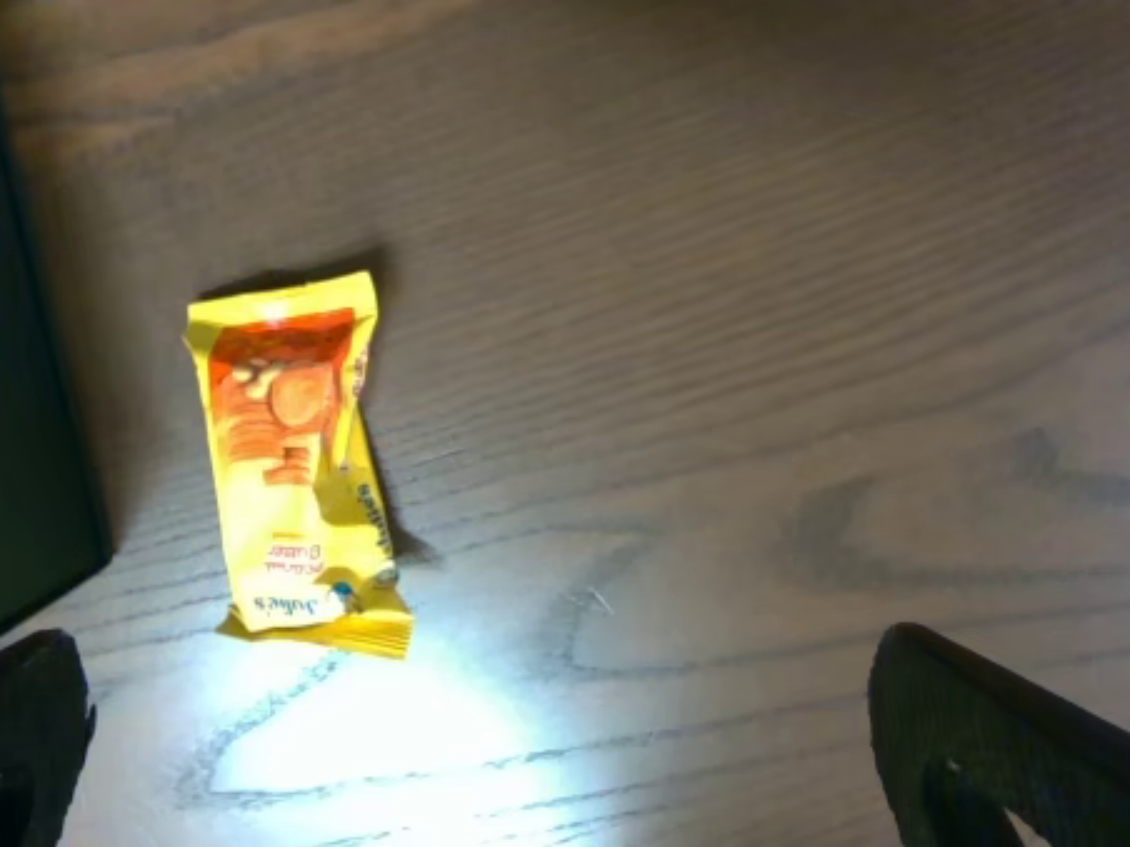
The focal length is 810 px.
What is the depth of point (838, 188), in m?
0.26
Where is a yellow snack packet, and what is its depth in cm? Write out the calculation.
Location: (281, 338)
Edge pixels: (277, 290), (316, 640)
Span in the image = √((316 - 277)² + (640 - 290)²) = 352 px
True span ≈ 11.2 cm
Depth = focal length · true span / span in the image = 810 · 11.2 / 352 = 25.8 cm
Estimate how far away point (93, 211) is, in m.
0.27
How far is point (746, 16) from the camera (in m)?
0.26
